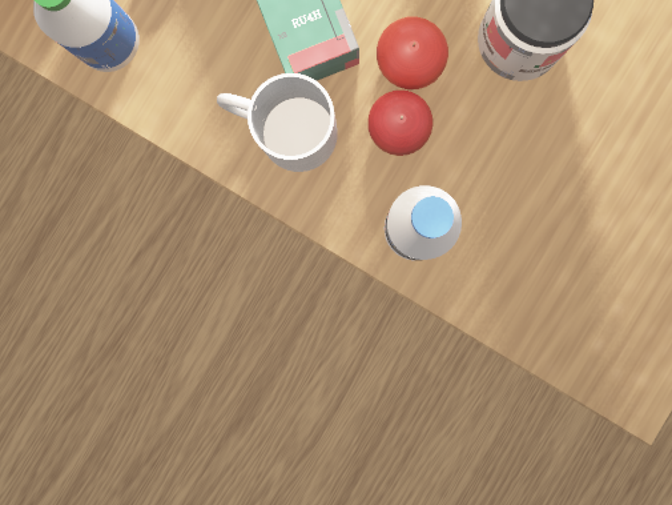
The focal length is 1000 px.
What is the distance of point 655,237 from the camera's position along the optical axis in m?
0.95

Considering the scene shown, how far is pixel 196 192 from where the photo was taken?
1.71m

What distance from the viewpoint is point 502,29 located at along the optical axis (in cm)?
82.4

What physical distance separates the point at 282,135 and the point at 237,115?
51 mm

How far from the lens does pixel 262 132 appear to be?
945 millimetres

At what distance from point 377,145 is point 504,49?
0.486 ft

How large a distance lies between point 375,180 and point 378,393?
800 mm

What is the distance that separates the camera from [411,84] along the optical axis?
91.2 cm

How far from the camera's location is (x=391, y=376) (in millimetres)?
1692

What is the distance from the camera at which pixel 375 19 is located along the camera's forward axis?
3.136 ft

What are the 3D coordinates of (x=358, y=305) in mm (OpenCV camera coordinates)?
(38, 90, 1696)

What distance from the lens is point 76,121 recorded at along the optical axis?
1.71 metres

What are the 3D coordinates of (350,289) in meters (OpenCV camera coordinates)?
(0.025, 0.063, 1.696)

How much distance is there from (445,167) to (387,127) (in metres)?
0.08
